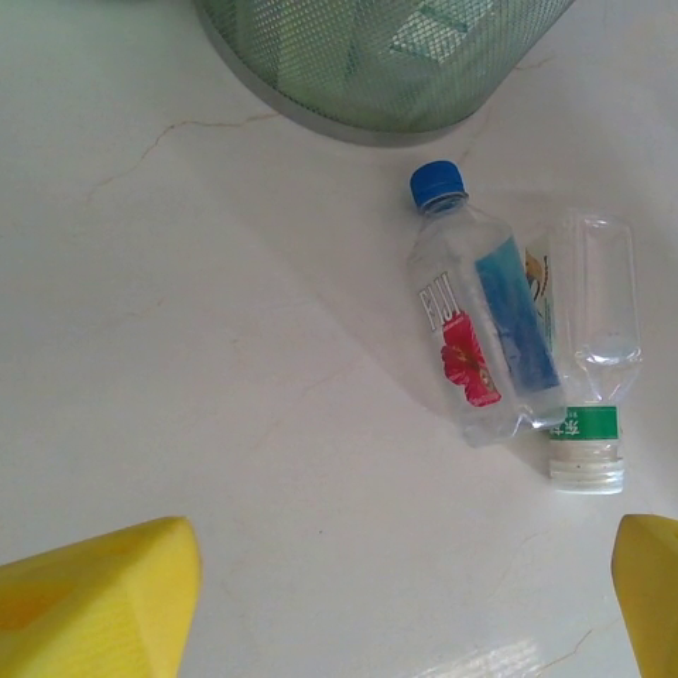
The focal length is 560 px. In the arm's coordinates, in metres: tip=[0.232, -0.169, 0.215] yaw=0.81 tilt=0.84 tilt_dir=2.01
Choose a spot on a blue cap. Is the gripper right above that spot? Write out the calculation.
Blue cap: at (437, 184)
Going straight down, the gripper lands at: (251, 529)
Gap right in the picture ≈ 0.085 m
Gap up in the picture ≈ 0.187 m
Picture right, in the arm's axes = (cos(yaw), sin(yaw)) = (cos(0.81), sin(0.81)) = (0.689, 0.724)
Picture up, in the arm's axes = (-sin(yaw), cos(yaw)) = (-0.724, 0.689)
Move = gap right × picture right + gap up × picture up = 0.085 × (0.689, 0.724) + 0.187 × (-0.724, 0.689) = (-0.077, 0.190) m
Target = tip + move = (0.232, -0.169) + (-0.077, 0.190) = (0.155, 0.021) m
Length of the move = √((-0.077)² + 0.190²) = 0.205 m
Lined up (within 0.02 m)? 0.205 ≥ 0.02, so no
